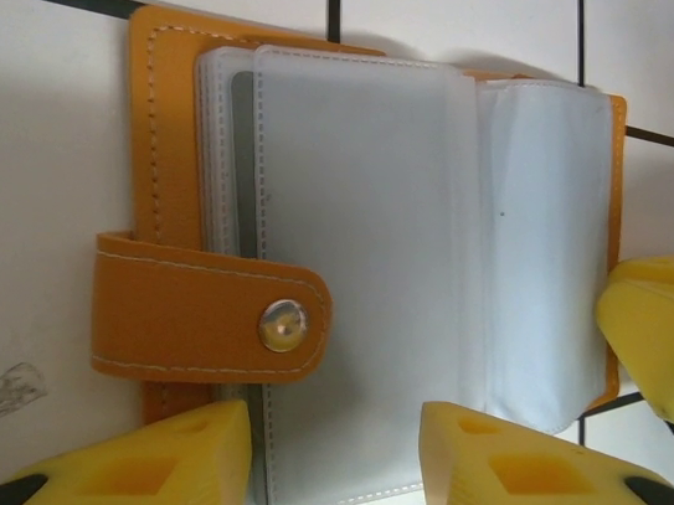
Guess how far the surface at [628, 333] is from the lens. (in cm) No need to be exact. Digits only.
14
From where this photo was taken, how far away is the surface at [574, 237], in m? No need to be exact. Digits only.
0.14
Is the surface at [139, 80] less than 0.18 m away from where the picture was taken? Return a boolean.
True
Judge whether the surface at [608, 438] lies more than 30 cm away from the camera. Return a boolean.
False
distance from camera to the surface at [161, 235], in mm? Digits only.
89
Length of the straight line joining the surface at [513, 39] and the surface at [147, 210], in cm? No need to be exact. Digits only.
12
